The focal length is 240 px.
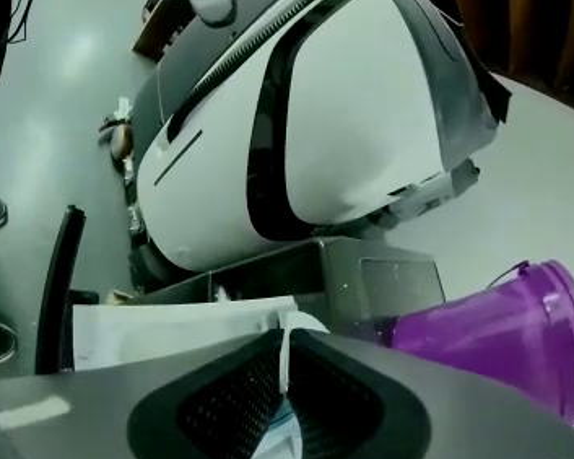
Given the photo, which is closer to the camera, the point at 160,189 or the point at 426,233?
the point at 160,189

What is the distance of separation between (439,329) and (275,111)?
0.381 meters

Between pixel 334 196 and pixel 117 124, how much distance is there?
90.5 cm

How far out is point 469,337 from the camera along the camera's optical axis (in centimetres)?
16.6

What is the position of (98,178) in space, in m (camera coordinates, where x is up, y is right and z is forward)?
(0.184, -0.718, 0.791)

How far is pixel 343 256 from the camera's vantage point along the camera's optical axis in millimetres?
191

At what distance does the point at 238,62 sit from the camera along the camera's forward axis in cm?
40.2

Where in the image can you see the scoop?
[267, 438]

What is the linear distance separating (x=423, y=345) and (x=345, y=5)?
18.04 inches

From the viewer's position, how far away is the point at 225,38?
0.421 m

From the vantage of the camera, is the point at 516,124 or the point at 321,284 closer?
the point at 321,284

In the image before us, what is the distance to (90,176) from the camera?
0.773 metres

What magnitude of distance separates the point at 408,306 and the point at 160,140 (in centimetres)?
64.1

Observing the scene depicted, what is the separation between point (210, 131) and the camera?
46.0 cm

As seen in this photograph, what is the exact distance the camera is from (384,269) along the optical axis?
0.252 meters

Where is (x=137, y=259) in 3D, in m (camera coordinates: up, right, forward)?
(-0.097, -0.462, 0.696)

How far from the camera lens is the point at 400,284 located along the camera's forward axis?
0.935 feet

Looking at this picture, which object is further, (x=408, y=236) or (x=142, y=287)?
(x=408, y=236)
